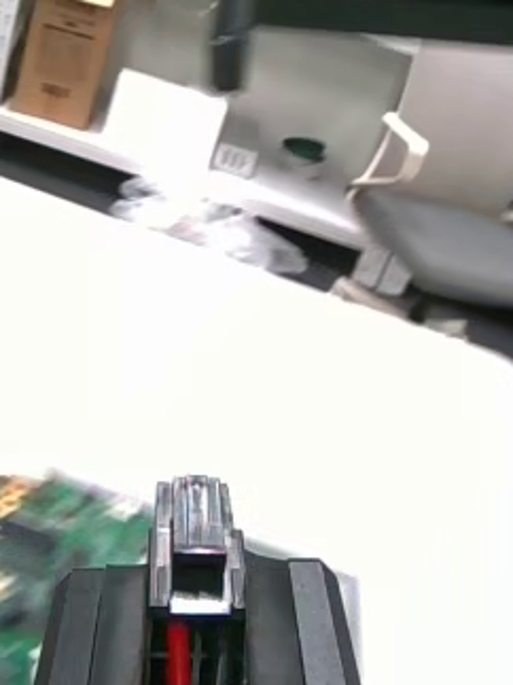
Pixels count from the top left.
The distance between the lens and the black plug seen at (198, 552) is 4.2 inches.
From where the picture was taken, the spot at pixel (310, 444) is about 29.8 inches away.
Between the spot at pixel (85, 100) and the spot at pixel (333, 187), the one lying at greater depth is the spot at pixel (333, 187).
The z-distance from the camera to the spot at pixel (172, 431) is 27.7 inches.
